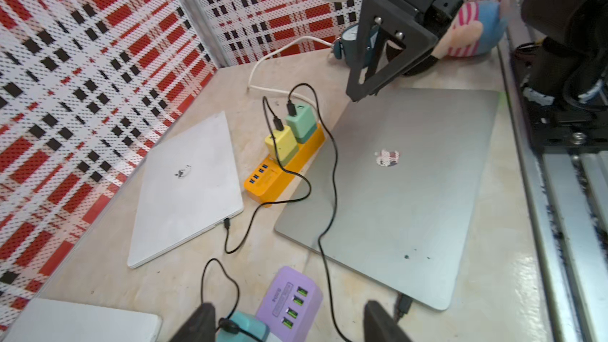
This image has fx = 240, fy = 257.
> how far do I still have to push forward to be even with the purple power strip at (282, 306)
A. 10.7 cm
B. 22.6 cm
A. 10.7 cm
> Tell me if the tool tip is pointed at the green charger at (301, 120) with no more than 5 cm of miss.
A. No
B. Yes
B. Yes
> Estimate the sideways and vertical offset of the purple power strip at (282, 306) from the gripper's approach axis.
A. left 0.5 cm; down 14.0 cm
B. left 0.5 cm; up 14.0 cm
A. left 0.5 cm; down 14.0 cm
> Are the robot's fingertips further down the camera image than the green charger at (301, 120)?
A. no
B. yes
B. yes
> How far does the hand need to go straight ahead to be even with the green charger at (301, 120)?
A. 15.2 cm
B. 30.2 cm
B. 30.2 cm
